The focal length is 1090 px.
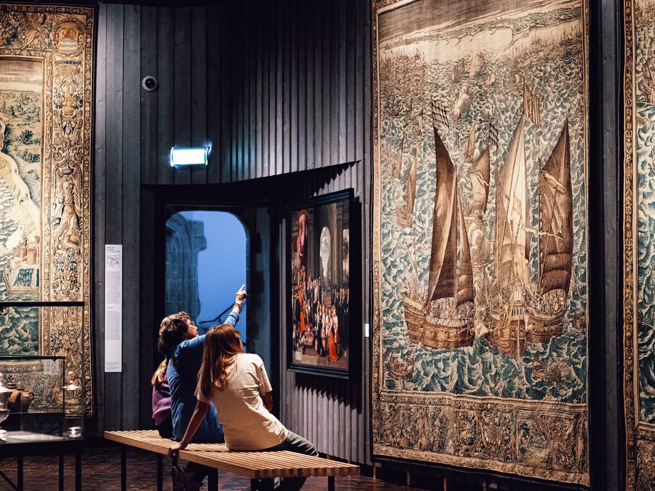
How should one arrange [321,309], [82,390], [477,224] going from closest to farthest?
[82,390], [477,224], [321,309]

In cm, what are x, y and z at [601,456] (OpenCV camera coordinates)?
(191, 147, 761)

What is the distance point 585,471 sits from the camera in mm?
7657

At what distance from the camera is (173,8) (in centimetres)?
1234

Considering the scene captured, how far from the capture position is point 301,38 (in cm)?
1093

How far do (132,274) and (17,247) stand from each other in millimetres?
1309

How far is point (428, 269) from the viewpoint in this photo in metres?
9.14

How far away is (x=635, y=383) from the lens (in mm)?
7335

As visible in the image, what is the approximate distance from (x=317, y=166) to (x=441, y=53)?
6.51ft

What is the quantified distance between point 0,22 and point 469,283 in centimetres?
649

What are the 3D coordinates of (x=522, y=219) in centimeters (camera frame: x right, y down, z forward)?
(148, -20, 829)

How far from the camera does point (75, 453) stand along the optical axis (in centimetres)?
686

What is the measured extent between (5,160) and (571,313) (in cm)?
696

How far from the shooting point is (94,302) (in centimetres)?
1213

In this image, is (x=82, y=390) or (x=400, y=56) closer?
(x=82, y=390)

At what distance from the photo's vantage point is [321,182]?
10.8 meters

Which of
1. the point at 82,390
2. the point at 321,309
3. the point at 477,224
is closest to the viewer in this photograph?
the point at 82,390

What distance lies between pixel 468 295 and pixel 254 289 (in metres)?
4.04

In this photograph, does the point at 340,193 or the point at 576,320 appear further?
the point at 340,193

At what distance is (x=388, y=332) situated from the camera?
376 inches

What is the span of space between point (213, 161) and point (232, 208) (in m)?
0.60

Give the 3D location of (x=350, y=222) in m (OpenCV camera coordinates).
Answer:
(0.21, -0.21, 10.02)

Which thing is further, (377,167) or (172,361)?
(377,167)
